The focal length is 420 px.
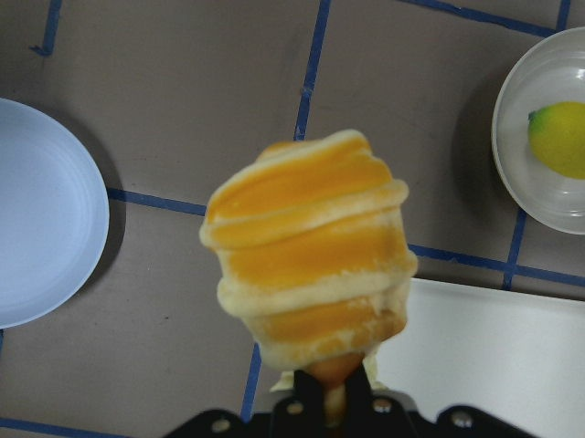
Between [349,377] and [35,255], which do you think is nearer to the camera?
[349,377]

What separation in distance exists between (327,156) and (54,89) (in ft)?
1.210

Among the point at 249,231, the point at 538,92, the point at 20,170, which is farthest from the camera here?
the point at 538,92

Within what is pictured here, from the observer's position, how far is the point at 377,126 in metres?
0.416

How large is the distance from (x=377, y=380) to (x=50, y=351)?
32.2 centimetres

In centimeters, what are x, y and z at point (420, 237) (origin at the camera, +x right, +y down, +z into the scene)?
(12.7, 1.8, 42.8)

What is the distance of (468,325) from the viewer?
1.430ft

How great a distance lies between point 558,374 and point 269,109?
410 mm

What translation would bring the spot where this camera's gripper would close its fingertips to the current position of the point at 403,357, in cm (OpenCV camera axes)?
(10.0, 8.2, 27.2)

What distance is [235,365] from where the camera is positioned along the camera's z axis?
16.70 inches

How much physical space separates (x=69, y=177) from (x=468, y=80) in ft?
1.293

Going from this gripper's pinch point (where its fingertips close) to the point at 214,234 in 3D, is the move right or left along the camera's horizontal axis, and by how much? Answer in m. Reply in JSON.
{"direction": "left", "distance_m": 0.036}

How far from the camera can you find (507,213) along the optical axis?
1.420 ft

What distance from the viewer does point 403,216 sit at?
0.425m

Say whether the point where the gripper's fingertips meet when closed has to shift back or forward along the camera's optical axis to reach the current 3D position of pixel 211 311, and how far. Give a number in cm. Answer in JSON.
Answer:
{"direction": "forward", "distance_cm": 25.8}

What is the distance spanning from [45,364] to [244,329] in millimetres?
195

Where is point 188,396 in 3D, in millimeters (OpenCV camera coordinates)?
(-105, 176, 423)

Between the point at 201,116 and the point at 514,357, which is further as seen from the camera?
the point at 514,357

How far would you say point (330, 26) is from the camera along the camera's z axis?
405mm

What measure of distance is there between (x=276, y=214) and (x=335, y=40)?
33.8cm

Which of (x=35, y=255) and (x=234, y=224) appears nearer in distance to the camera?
(x=234, y=224)

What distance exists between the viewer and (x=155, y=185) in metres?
0.406

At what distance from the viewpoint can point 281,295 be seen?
0.386ft

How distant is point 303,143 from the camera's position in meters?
0.130

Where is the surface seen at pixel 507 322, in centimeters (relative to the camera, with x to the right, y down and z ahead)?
(22.2, 10.6, 43.9)

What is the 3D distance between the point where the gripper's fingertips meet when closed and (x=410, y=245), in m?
0.290

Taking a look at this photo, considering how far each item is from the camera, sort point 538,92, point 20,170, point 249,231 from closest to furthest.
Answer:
point 249,231 → point 20,170 → point 538,92
